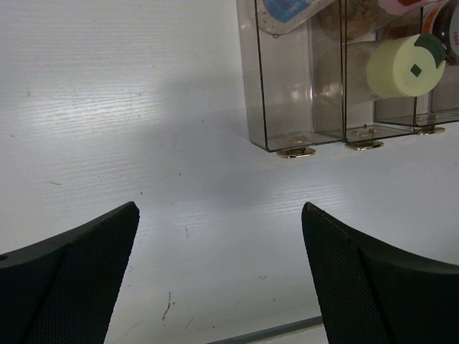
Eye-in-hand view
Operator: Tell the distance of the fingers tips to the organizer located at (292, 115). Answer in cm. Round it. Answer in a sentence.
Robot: The distance separating the organizer located at (292, 115) from the fingertips is 21 centimeters.
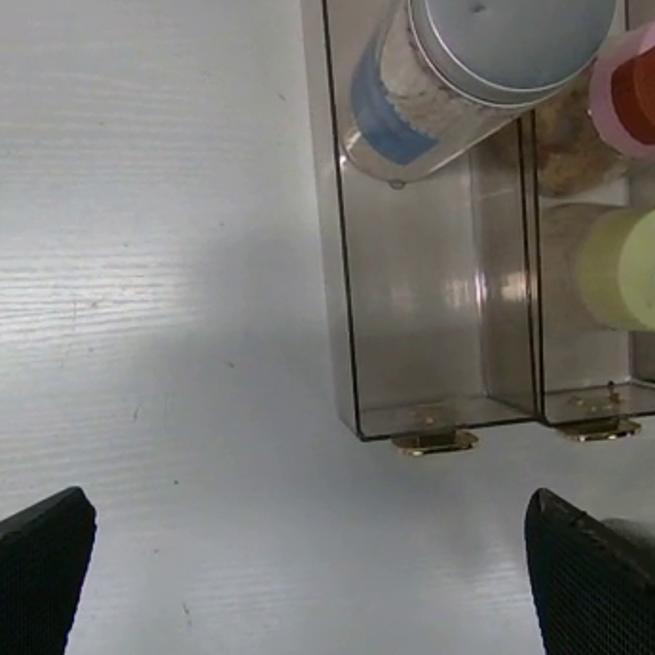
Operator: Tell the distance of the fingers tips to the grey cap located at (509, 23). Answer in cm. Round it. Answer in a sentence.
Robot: The distance separating the grey cap located at (509, 23) from the fingertips is 15 centimeters.
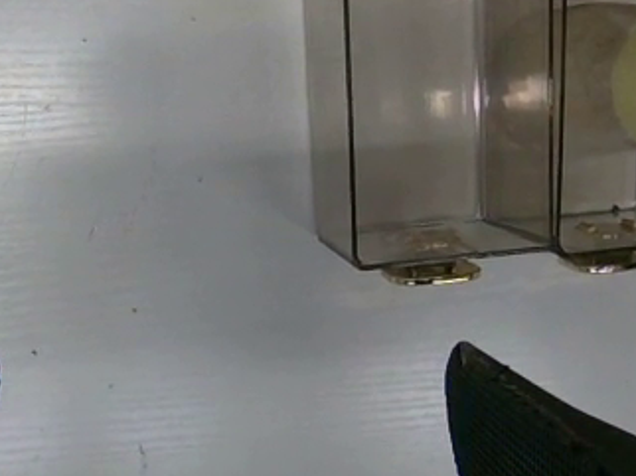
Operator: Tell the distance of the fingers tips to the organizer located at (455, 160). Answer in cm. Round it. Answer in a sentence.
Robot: The distance separating the organizer located at (455, 160) from the fingertips is 23 centimeters.
